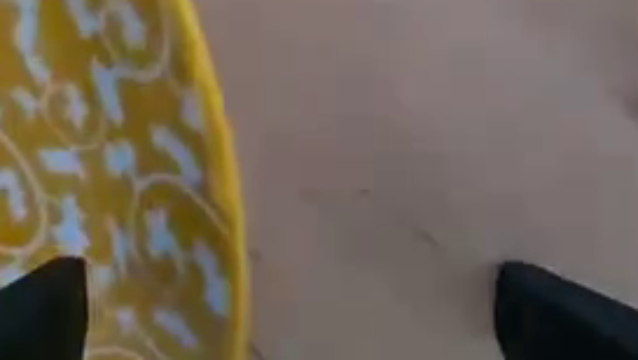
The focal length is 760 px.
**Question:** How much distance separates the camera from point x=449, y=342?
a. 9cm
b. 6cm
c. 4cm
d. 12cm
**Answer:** d. 12cm

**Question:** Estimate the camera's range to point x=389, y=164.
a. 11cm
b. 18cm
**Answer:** a. 11cm

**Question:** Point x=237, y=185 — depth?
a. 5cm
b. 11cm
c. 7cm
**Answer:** b. 11cm

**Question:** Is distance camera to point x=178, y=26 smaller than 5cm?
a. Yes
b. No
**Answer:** b. No

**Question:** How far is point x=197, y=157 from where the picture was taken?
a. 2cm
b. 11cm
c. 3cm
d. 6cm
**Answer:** b. 11cm

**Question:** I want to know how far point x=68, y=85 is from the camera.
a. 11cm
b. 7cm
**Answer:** a. 11cm

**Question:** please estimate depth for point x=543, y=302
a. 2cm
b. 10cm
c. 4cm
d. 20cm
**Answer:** b. 10cm

